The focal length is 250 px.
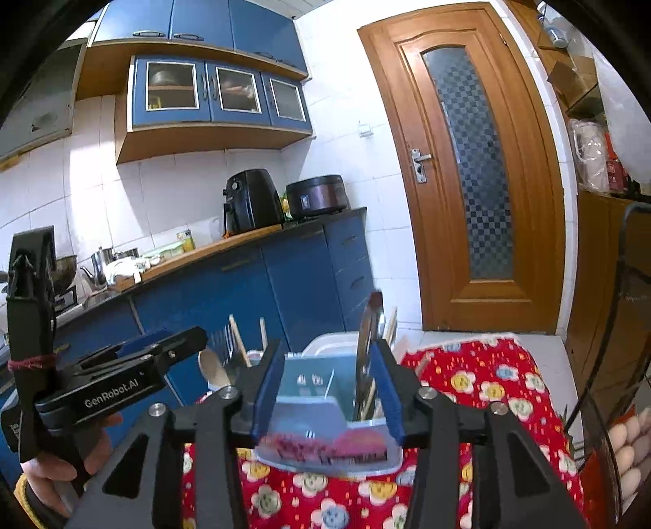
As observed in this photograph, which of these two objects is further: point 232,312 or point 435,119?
point 435,119

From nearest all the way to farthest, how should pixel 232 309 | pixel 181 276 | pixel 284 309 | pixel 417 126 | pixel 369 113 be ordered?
pixel 181 276
pixel 232 309
pixel 284 309
pixel 417 126
pixel 369 113

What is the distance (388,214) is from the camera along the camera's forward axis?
134.6 centimetres

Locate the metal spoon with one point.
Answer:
[368,338]

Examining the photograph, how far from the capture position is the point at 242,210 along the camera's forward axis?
1009 millimetres

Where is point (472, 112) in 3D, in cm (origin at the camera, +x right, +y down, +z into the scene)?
(72.1, -84.1, 85.6)

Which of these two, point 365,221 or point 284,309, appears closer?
point 284,309

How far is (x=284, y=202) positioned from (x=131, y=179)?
35.15 inches

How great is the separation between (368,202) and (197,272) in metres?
1.053

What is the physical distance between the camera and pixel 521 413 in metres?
0.214

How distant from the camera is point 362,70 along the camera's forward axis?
1.045 meters

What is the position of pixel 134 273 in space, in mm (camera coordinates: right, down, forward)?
(-448, -22, 457)

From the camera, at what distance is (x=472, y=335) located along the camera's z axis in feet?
4.119

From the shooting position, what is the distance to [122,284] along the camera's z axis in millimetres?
441

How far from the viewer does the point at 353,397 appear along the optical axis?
0.831 ft

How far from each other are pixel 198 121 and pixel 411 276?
1.365 meters

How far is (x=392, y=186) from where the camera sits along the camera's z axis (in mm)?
1270

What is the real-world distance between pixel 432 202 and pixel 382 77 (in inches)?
30.21
